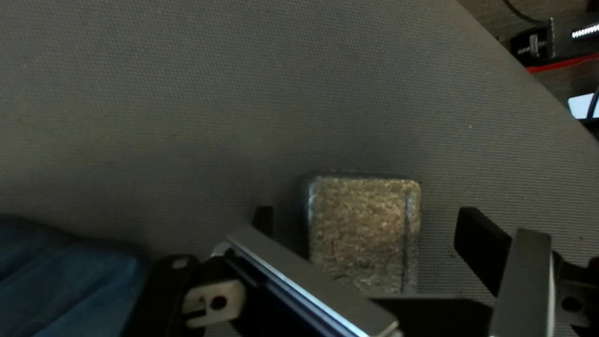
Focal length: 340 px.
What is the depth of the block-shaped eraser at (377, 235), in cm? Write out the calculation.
Actual size: about 4.9 cm
Opposite edges: (307, 234), (418, 237)
Size in the image = sqrt((418 - 307)^2 + (237 - 234)^2) = 111 px
Distance = focal length * actual size / size in the image = 340 * 4.9 / 111 = 15.0 cm
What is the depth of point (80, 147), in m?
0.147
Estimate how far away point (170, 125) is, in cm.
15.2
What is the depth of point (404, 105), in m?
0.168
